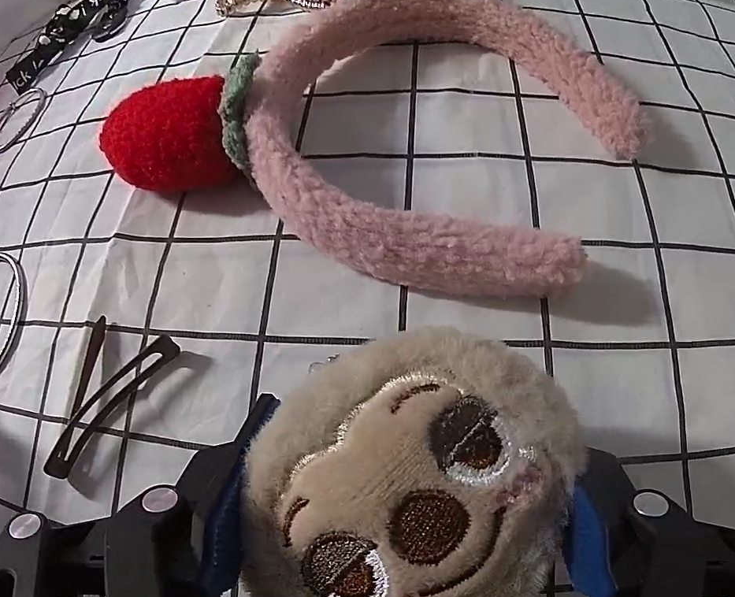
Depth estimate for the plush animal-face clip at column 414, row 502, please. Reply in plain English.
76 mm or so.
distance from camera to the pink headband at column 402, row 222? Reply in plain English.
Depth: 142 mm.
Along the viewing direction, how far away is the spot at column 558, row 338? Reply in plain English.
It's about 145 mm away.
Which is further into the scene, the spot at column 64, row 266 or the spot at column 358, row 507? Reply in plain English.
The spot at column 64, row 266 is deeper.
How far are the pink headband at column 402, row 222 and the plush animal-face clip at column 414, row 502 from each other? Reply in plain English.
It's about 87 mm.
